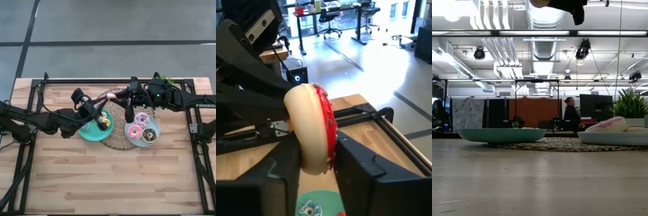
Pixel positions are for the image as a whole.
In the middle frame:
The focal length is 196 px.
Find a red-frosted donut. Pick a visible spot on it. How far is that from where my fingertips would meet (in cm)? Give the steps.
Where the fingertips would meet: at (319, 140), depth ≈ 10.9 cm
Red-frosted donut: at (312, 129), depth ≈ 9.0 cm
Forward = object depth − fingertip depth = 9.0 − 10.9 = -1.9 cm
Right of the fingertips ≈ -0.5 cm
Down from the fingertips ≈ -0.8 cm
Total distance = √(forward² + right² + down²) = √((-1.9)² + (-0.5)² + (-0.8)²) = 2.1 cm
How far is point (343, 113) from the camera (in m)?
0.680
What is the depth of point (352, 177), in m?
0.079
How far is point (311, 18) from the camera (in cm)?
426.9
